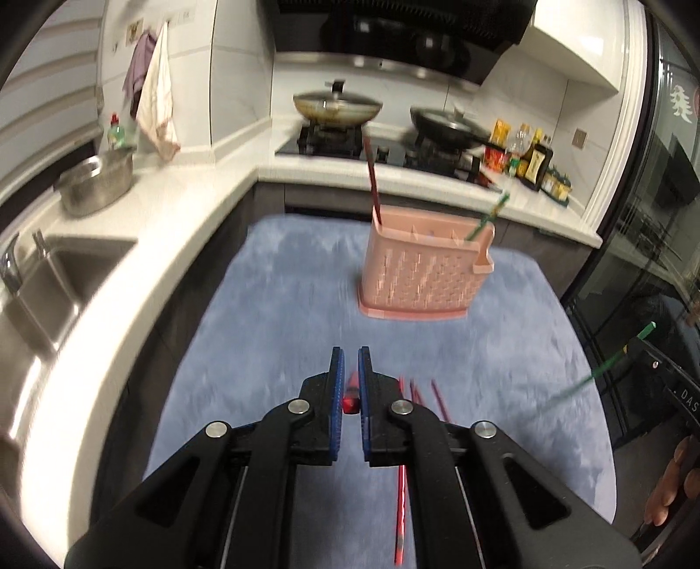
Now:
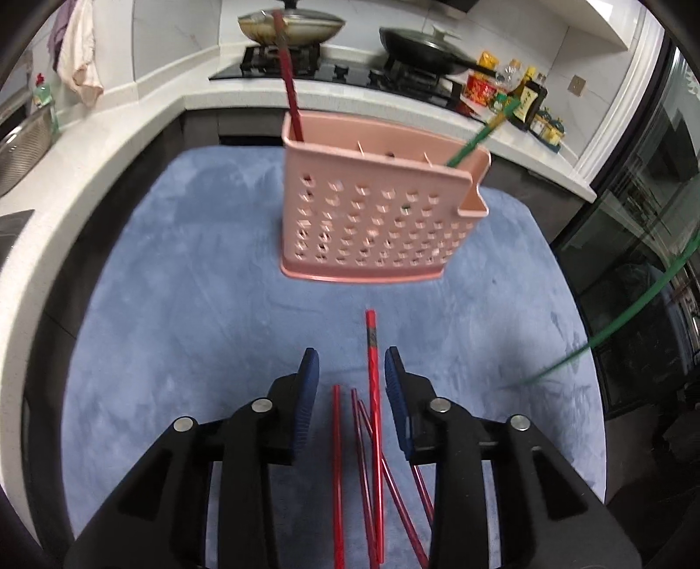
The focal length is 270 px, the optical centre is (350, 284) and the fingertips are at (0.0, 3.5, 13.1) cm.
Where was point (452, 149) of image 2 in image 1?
[469, 228]
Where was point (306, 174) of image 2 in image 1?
[384, 250]
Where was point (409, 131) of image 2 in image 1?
[443, 221]
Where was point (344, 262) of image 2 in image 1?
[403, 306]
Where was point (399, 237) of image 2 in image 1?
[438, 289]
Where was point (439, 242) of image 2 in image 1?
[463, 291]
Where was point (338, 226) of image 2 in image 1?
[402, 282]
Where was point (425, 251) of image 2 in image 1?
[454, 297]
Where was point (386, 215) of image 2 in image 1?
[430, 274]
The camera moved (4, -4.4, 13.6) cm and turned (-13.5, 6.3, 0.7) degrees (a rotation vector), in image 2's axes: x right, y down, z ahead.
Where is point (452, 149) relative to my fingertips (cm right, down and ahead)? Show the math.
Same point in image 1: (469, 228)
Lens distortion: too large to triangulate
Depth ≈ 21.7 cm
Right of the camera ≈ 9.6 cm
Down from the camera ≈ -12.7 cm
From the fingertips = (right, down, depth) − fingertips = (9.6, -12.7, 21.7) − (0.0, 3.5, 13.1) = (9.6, -16.2, 8.6) cm
Would the fingertips close on that exact spot? no
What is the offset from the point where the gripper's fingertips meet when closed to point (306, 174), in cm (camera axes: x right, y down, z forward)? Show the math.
Same point in image 1: (384, 250)
Lens distortion: too large to triangulate
Depth ≈ 16.7 cm
Right of the camera ≈ -2.9 cm
Down from the camera ≈ -7.3 cm
From the fingertips = (right, down, depth) − fingertips = (-2.9, -7.3, 16.7) − (0.0, 3.5, 13.1) = (-2.9, -10.8, 3.6) cm
Would the fingertips close on that exact spot? no
